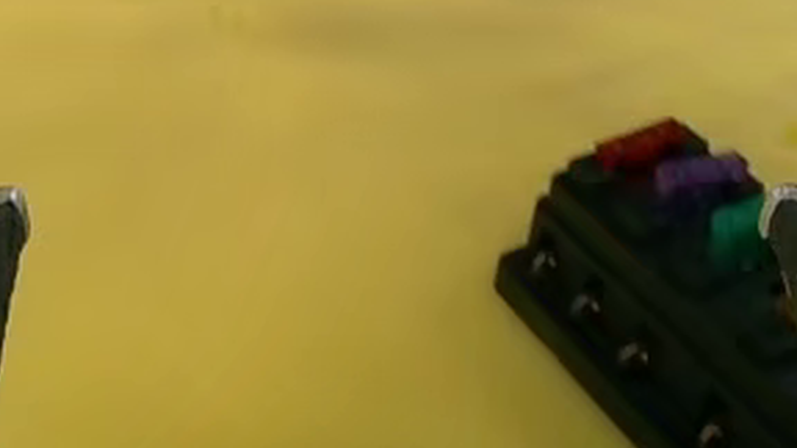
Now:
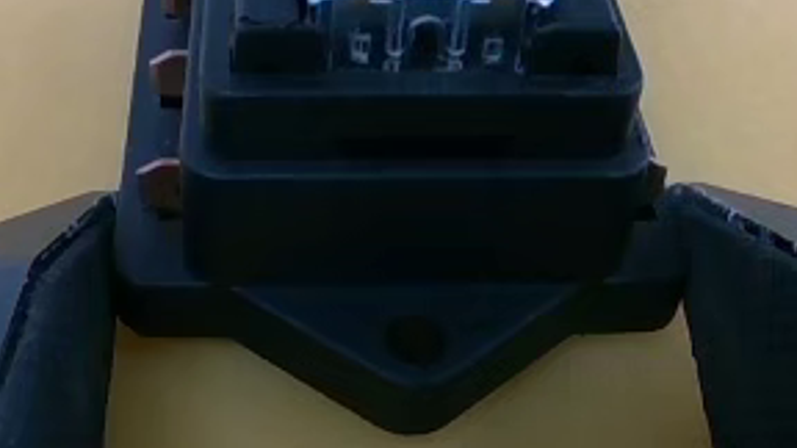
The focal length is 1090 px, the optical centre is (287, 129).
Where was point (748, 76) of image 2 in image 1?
out of view
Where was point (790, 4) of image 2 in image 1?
out of view
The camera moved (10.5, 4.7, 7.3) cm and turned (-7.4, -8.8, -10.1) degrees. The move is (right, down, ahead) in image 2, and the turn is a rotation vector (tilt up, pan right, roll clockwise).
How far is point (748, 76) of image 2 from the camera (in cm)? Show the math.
Same point in image 1: out of view, so can't triangulate
Estimated depth: about 13.2 cm
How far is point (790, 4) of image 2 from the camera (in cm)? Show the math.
Same point in image 1: out of view, so can't triangulate
Estimated depth: about 14.4 cm
